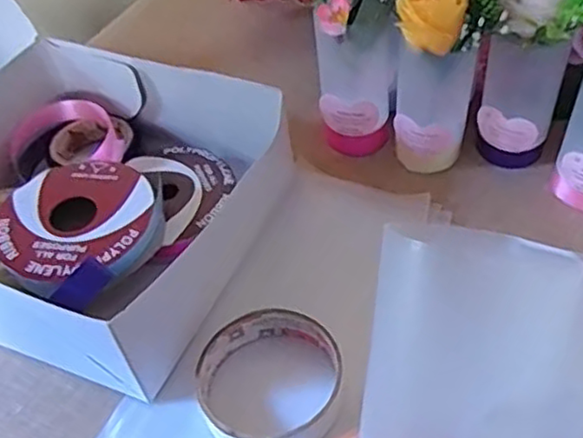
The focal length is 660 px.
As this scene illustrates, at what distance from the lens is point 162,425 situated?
1.217 ft

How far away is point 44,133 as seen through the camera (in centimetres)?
51.5

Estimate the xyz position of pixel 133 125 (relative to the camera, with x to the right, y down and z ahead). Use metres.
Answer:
(-0.124, -0.074, 0.533)

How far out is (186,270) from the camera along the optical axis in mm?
358

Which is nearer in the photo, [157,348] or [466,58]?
[157,348]

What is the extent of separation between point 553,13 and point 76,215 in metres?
0.325

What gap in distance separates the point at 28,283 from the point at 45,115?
15.8 centimetres

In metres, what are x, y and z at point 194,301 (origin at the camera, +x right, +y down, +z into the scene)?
(-0.056, 0.048, 0.389)

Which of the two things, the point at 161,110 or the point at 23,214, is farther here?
the point at 161,110

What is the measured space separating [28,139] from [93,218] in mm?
125

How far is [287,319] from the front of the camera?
1.297 ft

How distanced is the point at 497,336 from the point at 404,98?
0.287 m

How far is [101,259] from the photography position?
0.406 m

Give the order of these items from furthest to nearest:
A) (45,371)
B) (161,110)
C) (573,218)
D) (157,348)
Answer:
(161,110)
(573,218)
(45,371)
(157,348)

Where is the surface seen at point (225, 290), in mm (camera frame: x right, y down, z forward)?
(-42, 46, 428)

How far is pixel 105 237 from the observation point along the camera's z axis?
0.416m

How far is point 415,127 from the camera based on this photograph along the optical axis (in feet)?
1.508

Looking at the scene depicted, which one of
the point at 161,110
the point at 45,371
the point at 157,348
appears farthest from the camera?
the point at 161,110

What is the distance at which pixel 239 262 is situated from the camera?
0.442 m

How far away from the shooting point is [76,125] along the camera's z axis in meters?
0.526

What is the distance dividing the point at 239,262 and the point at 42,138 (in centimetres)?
19.3

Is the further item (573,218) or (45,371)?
(573,218)

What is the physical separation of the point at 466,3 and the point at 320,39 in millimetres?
106
